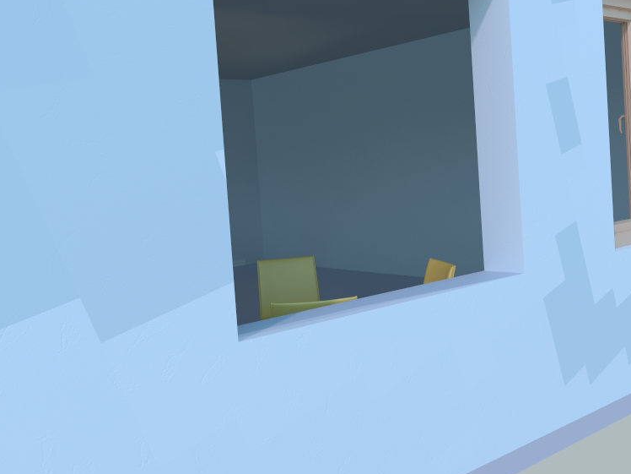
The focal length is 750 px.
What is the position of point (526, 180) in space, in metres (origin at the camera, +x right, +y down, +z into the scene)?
(0.89, -0.24, 3.20)

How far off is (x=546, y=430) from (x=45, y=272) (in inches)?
92.5

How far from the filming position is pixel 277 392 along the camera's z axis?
7.65 feet

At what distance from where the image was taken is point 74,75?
6.13ft

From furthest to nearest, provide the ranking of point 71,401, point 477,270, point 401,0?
1. point 477,270
2. point 401,0
3. point 71,401

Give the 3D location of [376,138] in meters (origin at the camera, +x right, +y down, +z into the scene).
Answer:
(0.68, -1.09, 8.32)

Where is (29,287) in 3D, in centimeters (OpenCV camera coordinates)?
(-70, 12, 181)

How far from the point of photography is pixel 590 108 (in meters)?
3.53

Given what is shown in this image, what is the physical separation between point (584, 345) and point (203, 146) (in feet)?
7.25

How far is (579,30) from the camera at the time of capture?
3458 mm

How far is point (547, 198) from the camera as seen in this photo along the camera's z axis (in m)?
3.30

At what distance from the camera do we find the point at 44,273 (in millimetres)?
1831

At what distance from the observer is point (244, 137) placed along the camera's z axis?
10.1 m

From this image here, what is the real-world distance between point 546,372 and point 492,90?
123cm

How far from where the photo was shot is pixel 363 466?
8.48 feet

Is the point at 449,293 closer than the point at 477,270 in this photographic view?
Yes

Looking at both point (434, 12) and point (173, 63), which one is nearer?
point (173, 63)

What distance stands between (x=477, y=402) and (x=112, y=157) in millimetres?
1793

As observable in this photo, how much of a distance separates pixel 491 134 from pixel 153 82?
171 centimetres

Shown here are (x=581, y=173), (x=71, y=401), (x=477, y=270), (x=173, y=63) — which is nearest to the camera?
(x=71, y=401)

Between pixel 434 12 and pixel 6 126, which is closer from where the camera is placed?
pixel 6 126

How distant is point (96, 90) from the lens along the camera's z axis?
1908 millimetres

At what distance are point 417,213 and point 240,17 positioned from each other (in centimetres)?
298
